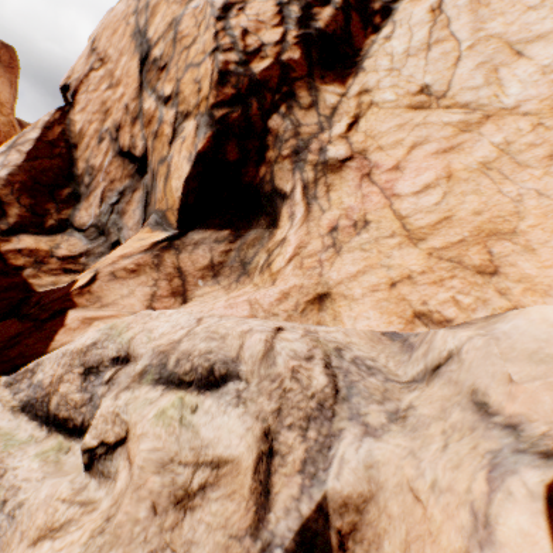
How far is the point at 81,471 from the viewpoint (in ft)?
16.0

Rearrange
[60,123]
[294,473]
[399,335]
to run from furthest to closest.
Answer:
[60,123] → [399,335] → [294,473]

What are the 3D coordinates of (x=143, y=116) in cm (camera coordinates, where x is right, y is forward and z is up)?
(-496, 1642, 597)

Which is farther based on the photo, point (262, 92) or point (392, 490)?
point (262, 92)

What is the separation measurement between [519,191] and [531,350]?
816 centimetres

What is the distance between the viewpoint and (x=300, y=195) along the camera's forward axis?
12083 mm

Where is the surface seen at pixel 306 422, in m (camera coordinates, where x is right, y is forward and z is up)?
(0.20, 3.24, -1.02)

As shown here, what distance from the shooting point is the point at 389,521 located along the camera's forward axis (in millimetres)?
2528

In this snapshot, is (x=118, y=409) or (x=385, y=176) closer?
(x=118, y=409)

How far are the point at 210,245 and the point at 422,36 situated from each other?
901 cm

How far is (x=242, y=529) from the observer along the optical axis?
9.45 feet

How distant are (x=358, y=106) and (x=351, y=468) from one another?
40.1 ft

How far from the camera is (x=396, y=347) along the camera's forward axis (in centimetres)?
392

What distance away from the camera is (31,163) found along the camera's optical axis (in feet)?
60.5

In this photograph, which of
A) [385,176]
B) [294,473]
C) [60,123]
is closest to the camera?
[294,473]

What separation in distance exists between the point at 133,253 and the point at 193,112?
5.04 meters

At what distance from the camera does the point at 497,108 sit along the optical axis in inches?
457

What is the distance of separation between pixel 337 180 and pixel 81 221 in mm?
11568

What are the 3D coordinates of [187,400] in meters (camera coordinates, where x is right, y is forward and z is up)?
(-0.75, 3.79, -1.03)

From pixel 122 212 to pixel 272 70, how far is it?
7.71 meters

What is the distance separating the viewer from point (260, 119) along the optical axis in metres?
13.4

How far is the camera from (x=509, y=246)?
862 cm

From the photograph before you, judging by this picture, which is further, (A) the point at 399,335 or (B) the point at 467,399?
(A) the point at 399,335
